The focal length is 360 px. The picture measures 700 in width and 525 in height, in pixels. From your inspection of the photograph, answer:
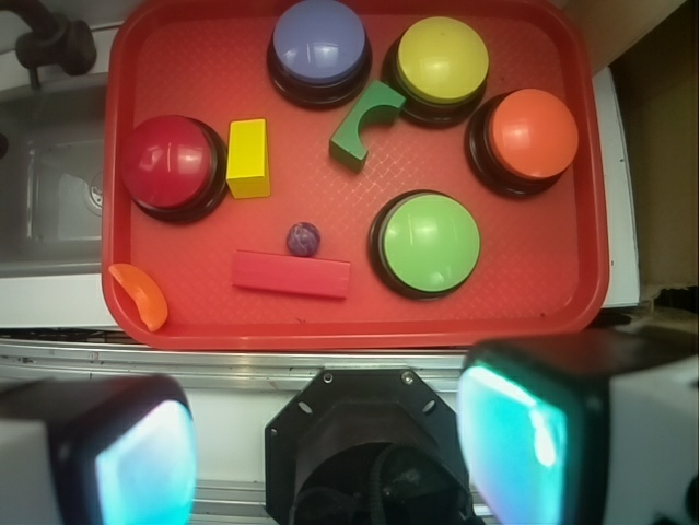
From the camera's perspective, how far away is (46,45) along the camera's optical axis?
271 mm

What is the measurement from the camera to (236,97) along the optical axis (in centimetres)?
29.6

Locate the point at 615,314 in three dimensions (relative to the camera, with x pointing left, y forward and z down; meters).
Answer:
(-0.254, 0.307, 0.042)

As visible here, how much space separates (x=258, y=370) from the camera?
0.916ft

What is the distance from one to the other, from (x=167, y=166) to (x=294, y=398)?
19.4cm

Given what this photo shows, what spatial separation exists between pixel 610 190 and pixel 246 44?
1.139 ft

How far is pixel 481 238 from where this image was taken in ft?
0.963

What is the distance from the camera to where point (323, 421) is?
9.75 inches

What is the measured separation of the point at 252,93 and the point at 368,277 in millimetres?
181

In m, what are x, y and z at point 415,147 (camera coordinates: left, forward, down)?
(-0.068, 0.296, -0.100)

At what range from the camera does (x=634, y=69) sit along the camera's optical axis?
0.976 feet

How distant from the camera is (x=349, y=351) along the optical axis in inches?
11.05

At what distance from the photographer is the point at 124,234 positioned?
0.926ft

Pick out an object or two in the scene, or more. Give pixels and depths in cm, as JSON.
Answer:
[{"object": "long red block", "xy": [292, 273], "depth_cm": 27.8}, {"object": "red tray", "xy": [546, 296], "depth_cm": 29.3}, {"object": "small glossy purple ball", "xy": [303, 238], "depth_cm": 26.9}, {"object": "purple button", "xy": [318, 43], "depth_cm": 26.6}]

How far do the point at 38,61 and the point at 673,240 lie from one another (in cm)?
57.0
